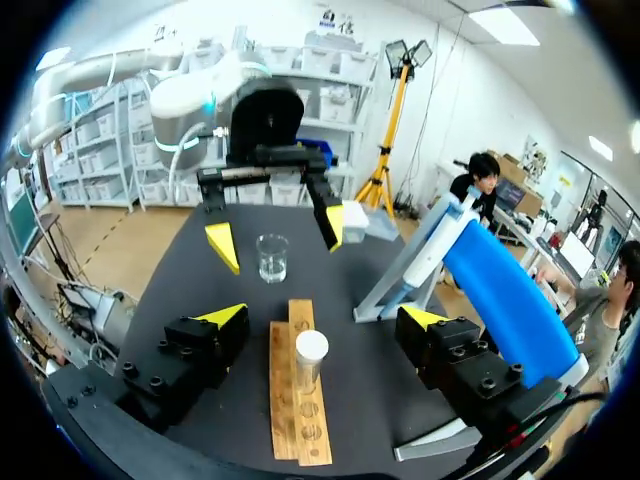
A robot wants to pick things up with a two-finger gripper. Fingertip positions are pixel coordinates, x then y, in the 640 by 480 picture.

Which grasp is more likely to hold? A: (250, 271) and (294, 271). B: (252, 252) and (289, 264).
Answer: B

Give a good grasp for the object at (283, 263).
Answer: [[252, 256], [292, 255]]

